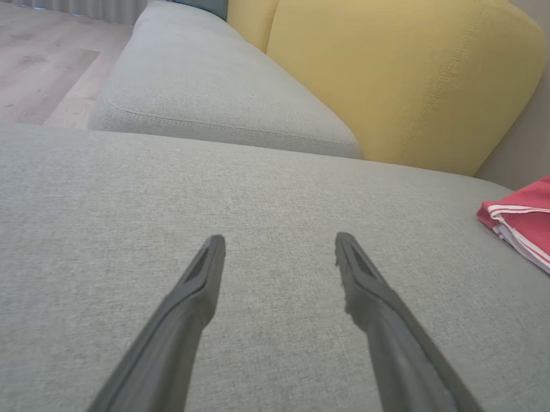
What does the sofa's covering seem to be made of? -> Woven fabric
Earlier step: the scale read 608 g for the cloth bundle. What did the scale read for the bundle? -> 608 g
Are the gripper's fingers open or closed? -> Open
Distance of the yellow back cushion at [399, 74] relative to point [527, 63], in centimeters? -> approx. 25.5 cm
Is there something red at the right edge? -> Yes, a red item with white edging is there.
